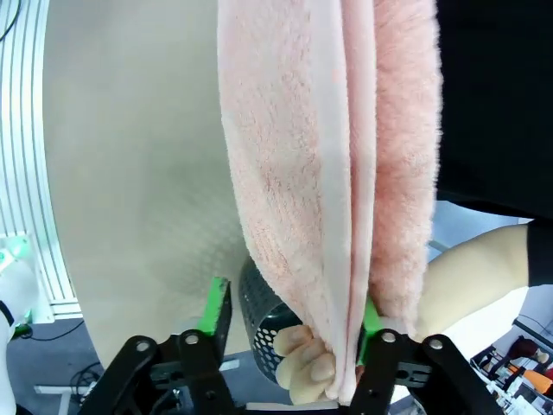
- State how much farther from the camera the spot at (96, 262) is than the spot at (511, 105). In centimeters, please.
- 20.2 cm
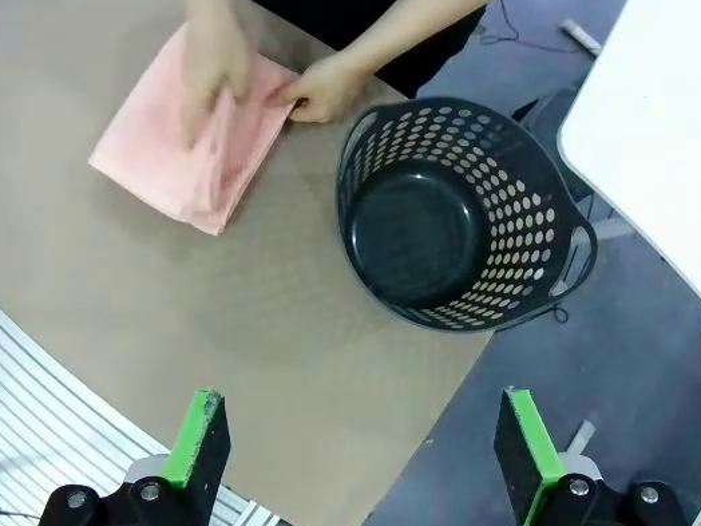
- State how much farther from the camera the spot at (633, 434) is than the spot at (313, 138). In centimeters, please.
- 96.9 cm
